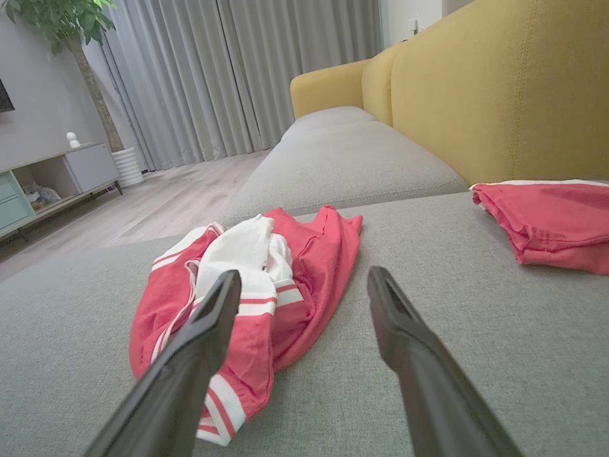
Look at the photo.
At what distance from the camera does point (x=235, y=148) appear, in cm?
387.9 centimeters
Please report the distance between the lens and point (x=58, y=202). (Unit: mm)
2368 millimeters
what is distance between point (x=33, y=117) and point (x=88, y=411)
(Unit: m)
3.264 meters
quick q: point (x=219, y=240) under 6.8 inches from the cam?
no
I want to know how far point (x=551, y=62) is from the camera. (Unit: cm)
49.9 centimeters
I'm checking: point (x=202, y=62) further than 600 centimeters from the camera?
no
